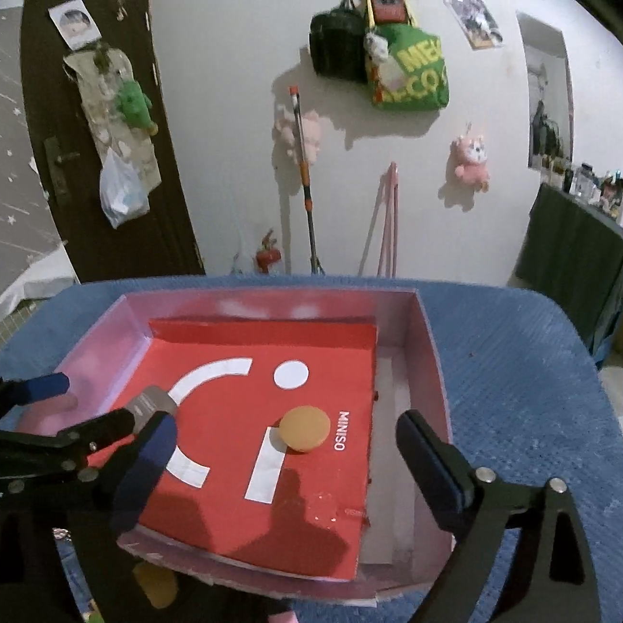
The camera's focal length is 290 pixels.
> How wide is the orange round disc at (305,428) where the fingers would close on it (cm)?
Approximately 3.8 cm
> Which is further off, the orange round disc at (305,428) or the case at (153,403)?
The case
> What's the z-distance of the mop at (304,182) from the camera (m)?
Approximately 1.111 m
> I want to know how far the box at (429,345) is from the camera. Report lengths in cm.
Approximately 18.9 cm
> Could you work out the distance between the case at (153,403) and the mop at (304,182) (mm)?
Approximately 1127 mm
